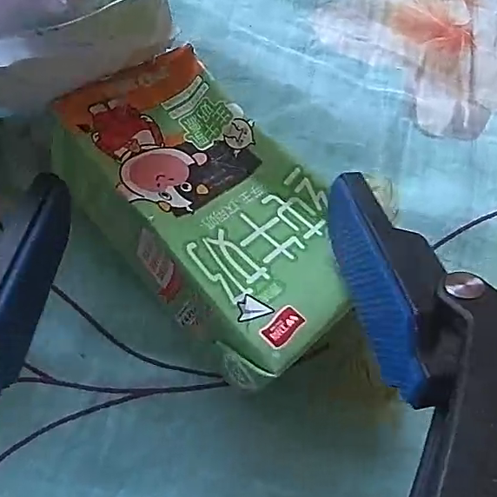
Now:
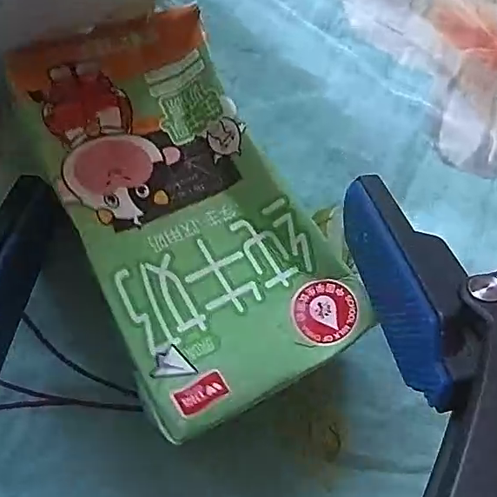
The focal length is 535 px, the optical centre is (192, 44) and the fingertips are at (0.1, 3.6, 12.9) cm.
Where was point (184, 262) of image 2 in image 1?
[235, 232]
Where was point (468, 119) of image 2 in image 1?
[439, 98]
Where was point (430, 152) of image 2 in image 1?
[411, 130]
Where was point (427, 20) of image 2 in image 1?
[387, 25]
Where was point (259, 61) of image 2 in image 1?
[251, 86]
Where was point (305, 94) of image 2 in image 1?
[295, 105]
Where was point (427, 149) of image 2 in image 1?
[409, 128]
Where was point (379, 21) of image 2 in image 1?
[346, 35]
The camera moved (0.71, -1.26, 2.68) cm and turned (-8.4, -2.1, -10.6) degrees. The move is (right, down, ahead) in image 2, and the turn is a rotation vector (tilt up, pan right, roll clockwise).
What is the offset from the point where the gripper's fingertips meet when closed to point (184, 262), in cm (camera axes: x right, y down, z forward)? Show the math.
Same point in image 1: (235, 232)
Lens distortion: large, but it has little effect on this depth
With the camera's turn undone = (235, 232) rotated by (8.4, 2.1, 10.6) degrees = (226, 155)
Disparity in y = 155 − 262 = -107 px
Pixels from centre = 155 − 44 = 111 px
Depth = (focal length × move down − pixels from centre × move ahead) ÷ disparity = (535 × (-1.26) − 111 × 2.68) ÷ (-107) = (-674.1 − 297.48) ÷ (-107) = -971.58 ÷ (-107) = 9.1 cm
Right of the camera ≈ -0.1 cm
Down from the camera ≈ 3.9 cm
Offset = (right, down, depth) − fingertips = (-0.1, 3.9, 9.1) − (0.1, 3.6, 12.9) = (-0.2, 0.3, -3.8) cm
Would the fingertips close on that exact spot? maybe
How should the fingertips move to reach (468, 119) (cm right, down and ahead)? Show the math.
Same point in image 1: (439, 98)
Lens distortion: large, but it has little effect on this depth
With the camera's turn undone = (439, 98) rotated by (8.4, 2.1, 10.6) degrees = (453, 67)
Disparity in y = 67 − 119 = -52 px
Pixels from centre = 67 − 44 = 23 px
Depth = (focal length × move down − pixels from centre × move ahead) ÷ disparity = (535 × (-1.26) − 23 × 2.68) ÷ (-52) = (-674.1 − 61.64) ÷ (-52) = -735.74 ÷ (-52) = 14.1 cm
Right of the camera ≈ 8.1 cm
Down from the camera ≈ 2.2 cm
Offset = (right, down, depth) − fingertips = (8.1, 2.2, 14.1) − (0.1, 3.6, 12.9) = (8.0, -1.4, 1.2) cm
Would the fingertips close on that exact spot? no
